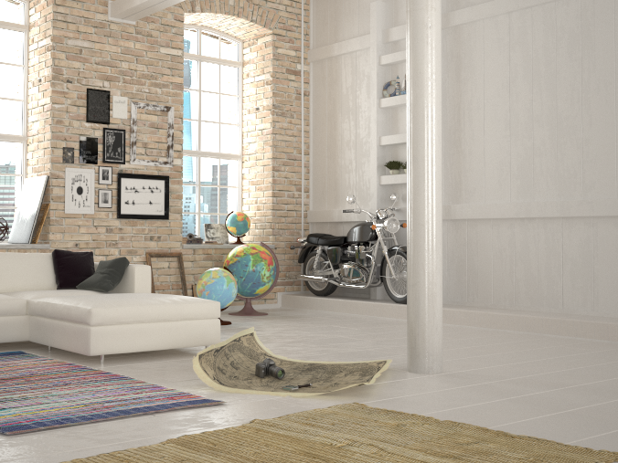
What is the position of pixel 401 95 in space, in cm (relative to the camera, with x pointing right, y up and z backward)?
(112, 166, -1002)

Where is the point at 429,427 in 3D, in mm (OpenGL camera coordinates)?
(564, -932, -3978)

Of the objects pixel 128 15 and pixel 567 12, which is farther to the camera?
pixel 128 15

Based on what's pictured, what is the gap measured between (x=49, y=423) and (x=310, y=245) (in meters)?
7.04

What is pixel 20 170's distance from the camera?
9.22m

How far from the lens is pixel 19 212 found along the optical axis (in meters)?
8.99

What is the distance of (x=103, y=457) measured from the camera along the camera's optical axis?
129 inches

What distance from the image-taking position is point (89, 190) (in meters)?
9.06

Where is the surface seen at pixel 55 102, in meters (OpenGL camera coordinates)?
(-2.81, 1.43, -8.79)

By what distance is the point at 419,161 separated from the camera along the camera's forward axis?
566cm

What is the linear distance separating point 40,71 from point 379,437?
679 cm

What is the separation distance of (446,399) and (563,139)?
4673mm

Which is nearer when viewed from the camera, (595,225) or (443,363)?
(443,363)

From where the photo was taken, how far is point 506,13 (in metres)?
9.08

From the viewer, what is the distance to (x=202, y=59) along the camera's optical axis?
35.9ft

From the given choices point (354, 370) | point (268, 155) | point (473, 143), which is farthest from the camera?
point (268, 155)

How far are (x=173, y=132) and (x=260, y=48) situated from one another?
82.5 inches

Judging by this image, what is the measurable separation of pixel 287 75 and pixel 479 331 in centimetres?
457

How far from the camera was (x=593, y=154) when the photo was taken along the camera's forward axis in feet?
27.5

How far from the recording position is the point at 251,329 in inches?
239

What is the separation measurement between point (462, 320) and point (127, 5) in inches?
198

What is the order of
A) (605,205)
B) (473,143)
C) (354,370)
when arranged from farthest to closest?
(473,143) > (605,205) > (354,370)

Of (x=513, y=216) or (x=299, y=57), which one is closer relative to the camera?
(x=513, y=216)
